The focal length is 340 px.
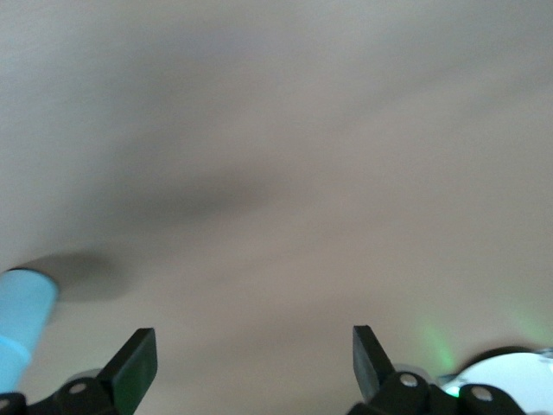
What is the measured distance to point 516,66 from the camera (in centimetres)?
25.8

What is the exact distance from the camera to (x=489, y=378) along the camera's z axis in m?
0.509

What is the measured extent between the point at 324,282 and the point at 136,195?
22.9cm

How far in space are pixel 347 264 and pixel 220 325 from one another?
0.187 m

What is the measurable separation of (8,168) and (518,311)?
619 mm

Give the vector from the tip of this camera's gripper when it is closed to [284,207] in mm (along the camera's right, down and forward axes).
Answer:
(17, -61, 165)

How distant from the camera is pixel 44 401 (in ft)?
0.345

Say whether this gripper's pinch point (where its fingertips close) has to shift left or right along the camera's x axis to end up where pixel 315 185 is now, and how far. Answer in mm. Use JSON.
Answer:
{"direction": "right", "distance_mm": 46}

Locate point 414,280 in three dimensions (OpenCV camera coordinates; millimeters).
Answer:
(165, 87, 406)

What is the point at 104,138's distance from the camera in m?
0.275

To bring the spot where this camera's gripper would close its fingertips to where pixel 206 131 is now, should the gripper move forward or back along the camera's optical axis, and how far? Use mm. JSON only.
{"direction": "forward", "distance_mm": 113}

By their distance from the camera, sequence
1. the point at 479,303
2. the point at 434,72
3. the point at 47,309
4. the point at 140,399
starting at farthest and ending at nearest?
1. the point at 479,303
2. the point at 47,309
3. the point at 434,72
4. the point at 140,399

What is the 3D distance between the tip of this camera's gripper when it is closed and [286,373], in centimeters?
40.9

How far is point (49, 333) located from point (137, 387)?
38.8cm

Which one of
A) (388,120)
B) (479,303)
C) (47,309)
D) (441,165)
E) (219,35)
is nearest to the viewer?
(219,35)

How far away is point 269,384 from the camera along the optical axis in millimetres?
538

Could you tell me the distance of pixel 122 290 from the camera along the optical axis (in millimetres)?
386

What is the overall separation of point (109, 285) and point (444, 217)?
14.83 inches

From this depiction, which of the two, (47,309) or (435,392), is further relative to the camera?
(47,309)

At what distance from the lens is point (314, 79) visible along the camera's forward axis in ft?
0.841

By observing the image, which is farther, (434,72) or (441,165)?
(441,165)

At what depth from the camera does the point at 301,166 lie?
302 mm

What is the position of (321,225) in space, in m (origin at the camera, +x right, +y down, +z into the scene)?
(0.044, 0.017, 0.345)

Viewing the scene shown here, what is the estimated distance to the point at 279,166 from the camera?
0.300 m

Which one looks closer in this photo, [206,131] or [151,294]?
[206,131]

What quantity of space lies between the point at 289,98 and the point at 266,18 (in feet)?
0.193

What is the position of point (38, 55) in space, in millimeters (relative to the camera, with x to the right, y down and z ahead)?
(-171, -109, 235)
